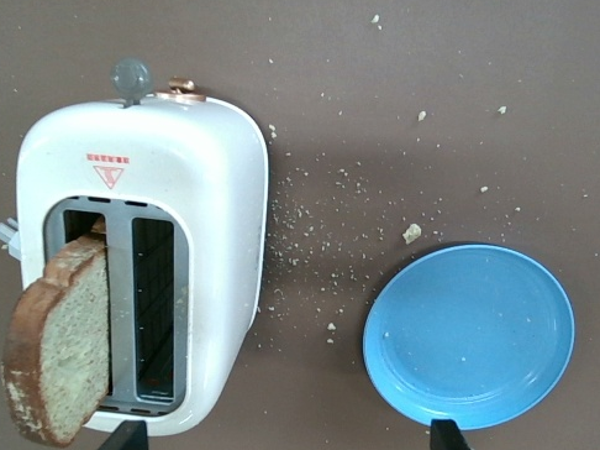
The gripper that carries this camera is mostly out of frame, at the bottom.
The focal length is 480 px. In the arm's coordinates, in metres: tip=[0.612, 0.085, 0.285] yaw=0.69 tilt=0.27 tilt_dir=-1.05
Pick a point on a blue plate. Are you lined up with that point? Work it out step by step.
Blue plate: pixel (470, 338)
Spot straight below the gripper: (323, 207)
Error right in the image ≈ 0.144 m
Error up in the image ≈ -0.133 m
Image right, in the arm's axes = (cos(yaw), sin(yaw)) = (cos(0.69), sin(0.69)) = (0.771, 0.637)
Image up, in the arm's axes = (-sin(yaw), cos(yaw)) = (-0.637, 0.771)
Move = error right · image right + error up · image up = 0.144 · (0.771, 0.637) + (-0.133) · (-0.637, 0.771) = (0.196, -0.011) m
Goal = tip + move = (0.612, 0.085) + (0.196, -0.011) = (0.808, 0.074) m
Distance to move = √(0.196² + (-0.011)²) = 0.196 m
Lined up (within 0.02 m)? 0.196 ≥ 0.02, so no
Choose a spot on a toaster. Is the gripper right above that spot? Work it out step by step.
Toaster: pixel (168, 181)
Spot straight below the gripper: (323, 207)
Error right in the image ≈ -0.080 m
Error up in the image ≈ 0.060 m
Image right, in the arm's axes = (cos(yaw), sin(yaw)) = (cos(0.69), sin(0.69)) = (0.771, 0.637)
Image up, in the arm's axes = (-sin(yaw), cos(yaw)) = (-0.637, 0.771)
Move = error right · image right + error up · image up = -0.080 · (0.771, 0.637) + 0.060 · (-0.637, 0.771) = (-0.100, -0.005) m
Goal = tip + move = (0.612, 0.085) + (-0.100, -0.005) = (0.512, 0.080) m
Distance to move = √((-0.100)² + (-0.005)²) = 0.100 m
Lined up (within 0.02 m)? 0.100 ≥ 0.02, so no
